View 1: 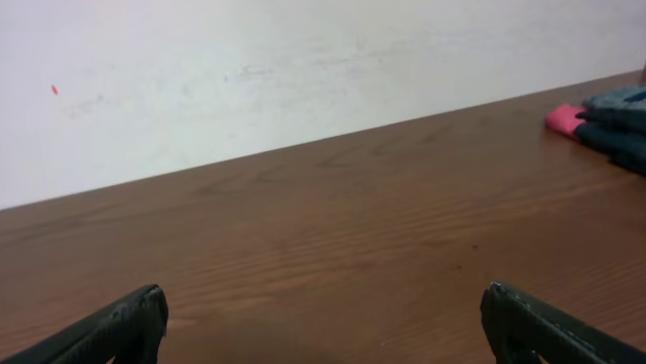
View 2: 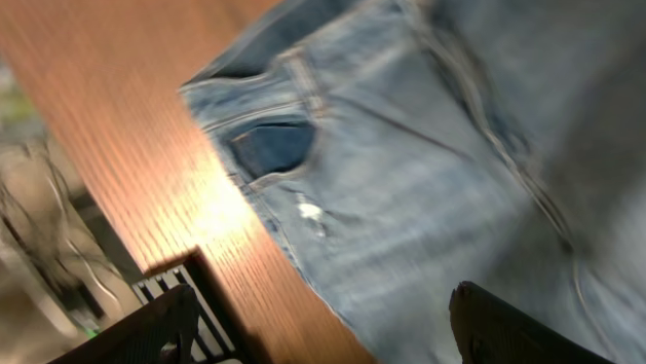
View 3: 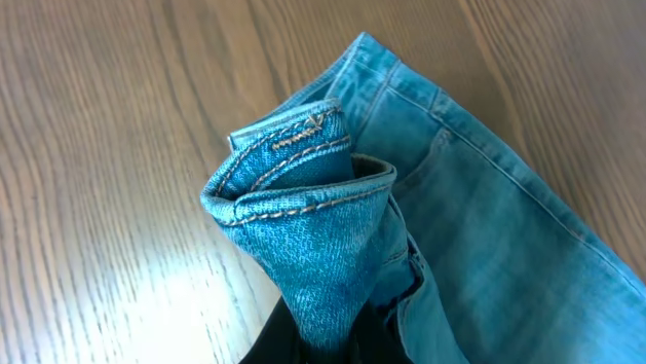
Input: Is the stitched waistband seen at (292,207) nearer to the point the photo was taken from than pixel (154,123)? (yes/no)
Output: Yes
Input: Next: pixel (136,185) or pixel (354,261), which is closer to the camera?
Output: Pixel (354,261)
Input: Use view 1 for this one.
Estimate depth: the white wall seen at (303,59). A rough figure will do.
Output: 57 centimetres
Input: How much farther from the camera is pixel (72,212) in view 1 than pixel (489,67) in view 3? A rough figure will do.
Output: 20 centimetres
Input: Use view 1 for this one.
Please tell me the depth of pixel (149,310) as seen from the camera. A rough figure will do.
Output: 9 centimetres
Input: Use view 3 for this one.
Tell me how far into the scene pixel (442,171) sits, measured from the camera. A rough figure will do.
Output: 28 centimetres
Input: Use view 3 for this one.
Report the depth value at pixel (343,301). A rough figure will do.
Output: 7 centimetres
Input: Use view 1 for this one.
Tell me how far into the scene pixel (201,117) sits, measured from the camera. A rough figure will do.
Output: 57 centimetres
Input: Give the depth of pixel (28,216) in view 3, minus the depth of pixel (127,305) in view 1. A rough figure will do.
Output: 17 centimetres
